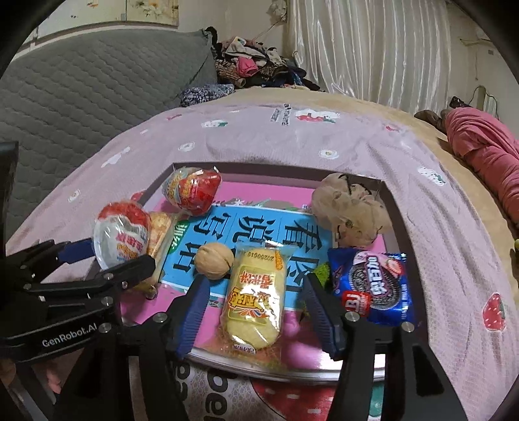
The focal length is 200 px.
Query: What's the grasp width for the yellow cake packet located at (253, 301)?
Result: 4.1 cm
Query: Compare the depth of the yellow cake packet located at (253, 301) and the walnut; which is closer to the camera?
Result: The yellow cake packet
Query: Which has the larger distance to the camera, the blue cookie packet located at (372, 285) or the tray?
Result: The tray
